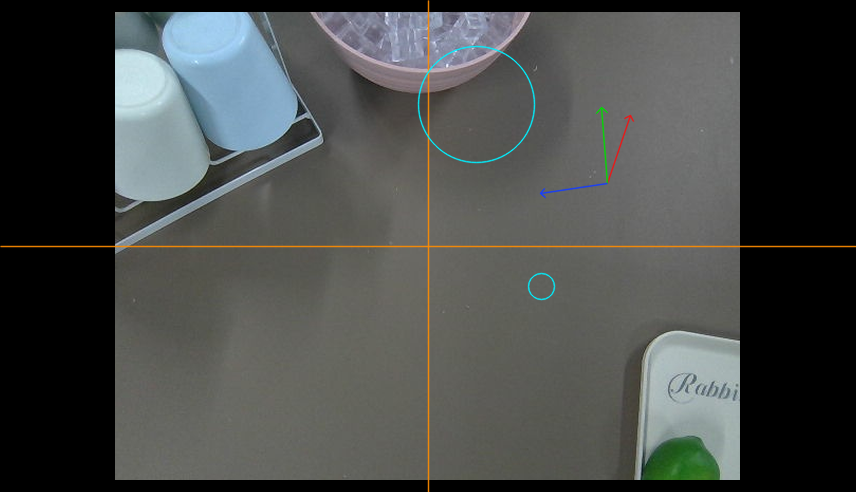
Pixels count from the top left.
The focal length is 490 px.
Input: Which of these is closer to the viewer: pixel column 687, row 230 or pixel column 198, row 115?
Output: pixel column 198, row 115
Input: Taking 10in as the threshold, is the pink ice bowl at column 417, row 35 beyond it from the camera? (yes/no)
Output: yes
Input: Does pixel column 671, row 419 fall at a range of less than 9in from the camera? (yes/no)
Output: no
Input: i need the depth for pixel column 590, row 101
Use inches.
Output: 18in
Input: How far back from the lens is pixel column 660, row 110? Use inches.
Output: 19in
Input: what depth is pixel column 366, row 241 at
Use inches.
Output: 17in
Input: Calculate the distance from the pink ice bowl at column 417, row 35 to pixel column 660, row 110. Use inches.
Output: 10in
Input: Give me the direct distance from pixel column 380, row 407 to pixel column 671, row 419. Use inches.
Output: 10in
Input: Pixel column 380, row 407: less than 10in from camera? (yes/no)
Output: no
